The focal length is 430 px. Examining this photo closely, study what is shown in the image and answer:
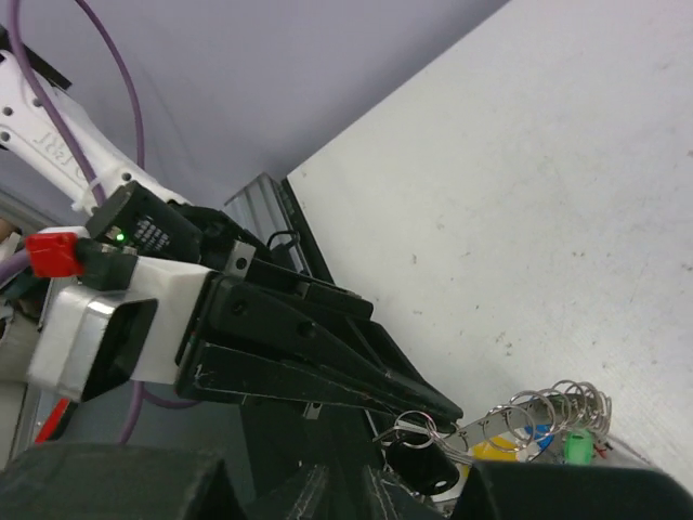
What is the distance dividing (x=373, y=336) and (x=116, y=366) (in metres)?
0.11

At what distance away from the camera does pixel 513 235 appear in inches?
15.32

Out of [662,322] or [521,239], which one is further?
[521,239]

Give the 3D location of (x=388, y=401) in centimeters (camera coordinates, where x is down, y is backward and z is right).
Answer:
(6.7, -20.0, 2.1)

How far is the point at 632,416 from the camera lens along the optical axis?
28.2 cm

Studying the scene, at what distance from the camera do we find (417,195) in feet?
1.55

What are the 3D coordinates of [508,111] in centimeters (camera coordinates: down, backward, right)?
(-16.0, -45.9, 17.8)

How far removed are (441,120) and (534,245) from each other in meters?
0.21

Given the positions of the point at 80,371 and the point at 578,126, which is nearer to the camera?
the point at 80,371

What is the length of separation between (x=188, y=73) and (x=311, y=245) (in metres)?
0.26

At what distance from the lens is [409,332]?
401 mm

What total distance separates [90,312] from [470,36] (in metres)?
0.56

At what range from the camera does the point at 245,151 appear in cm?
62.3

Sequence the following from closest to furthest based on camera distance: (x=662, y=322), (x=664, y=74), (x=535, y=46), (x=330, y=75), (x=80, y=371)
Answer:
1. (x=80, y=371)
2. (x=662, y=322)
3. (x=664, y=74)
4. (x=535, y=46)
5. (x=330, y=75)

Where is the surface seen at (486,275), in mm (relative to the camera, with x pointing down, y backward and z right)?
(16, -386, 129)

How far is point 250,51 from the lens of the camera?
0.53 metres

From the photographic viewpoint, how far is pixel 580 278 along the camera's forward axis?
34.0cm

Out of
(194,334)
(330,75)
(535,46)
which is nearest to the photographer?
(194,334)

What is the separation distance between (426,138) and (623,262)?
0.26m

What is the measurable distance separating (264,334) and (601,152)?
1.167 ft

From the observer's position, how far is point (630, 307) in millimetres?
312

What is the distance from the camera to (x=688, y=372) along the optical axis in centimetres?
27.7

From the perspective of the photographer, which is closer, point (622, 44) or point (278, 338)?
point (278, 338)
